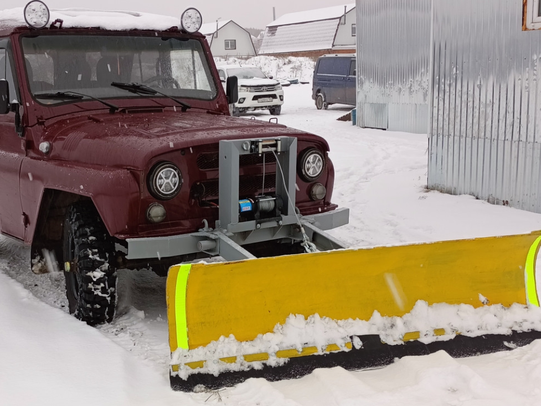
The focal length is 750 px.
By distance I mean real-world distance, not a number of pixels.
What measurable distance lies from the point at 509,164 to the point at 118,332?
17.6ft

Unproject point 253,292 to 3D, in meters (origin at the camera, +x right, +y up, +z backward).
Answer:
(-0.09, -0.47, -3.88)

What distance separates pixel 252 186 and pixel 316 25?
153 feet

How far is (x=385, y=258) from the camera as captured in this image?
414 centimetres

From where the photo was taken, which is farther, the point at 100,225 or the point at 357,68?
the point at 357,68

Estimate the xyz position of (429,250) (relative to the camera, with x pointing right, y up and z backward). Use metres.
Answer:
(0.89, -0.27, -4.24)

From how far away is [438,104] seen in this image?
971 centimetres

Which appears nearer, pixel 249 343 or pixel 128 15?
pixel 249 343

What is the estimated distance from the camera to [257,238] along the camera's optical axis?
15.5 ft

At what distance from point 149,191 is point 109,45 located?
169cm

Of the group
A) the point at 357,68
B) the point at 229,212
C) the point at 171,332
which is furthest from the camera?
the point at 357,68

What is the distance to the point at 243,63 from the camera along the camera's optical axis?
54175 millimetres

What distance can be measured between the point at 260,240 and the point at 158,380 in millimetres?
1216

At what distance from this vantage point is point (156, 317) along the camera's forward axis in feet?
16.6

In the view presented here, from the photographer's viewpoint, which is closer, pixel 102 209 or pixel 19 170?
pixel 102 209

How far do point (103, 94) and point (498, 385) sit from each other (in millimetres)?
3307

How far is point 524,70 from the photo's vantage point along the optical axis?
821 cm

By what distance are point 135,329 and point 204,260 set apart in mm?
645

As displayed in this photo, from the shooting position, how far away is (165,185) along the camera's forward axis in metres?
4.35

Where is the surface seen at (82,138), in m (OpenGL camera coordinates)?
(-1.22, 0.42, -4.78)

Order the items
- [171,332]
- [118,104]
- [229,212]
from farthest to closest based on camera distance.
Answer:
[118,104] → [229,212] → [171,332]

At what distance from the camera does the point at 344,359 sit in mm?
3978

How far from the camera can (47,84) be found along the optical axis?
5.27m
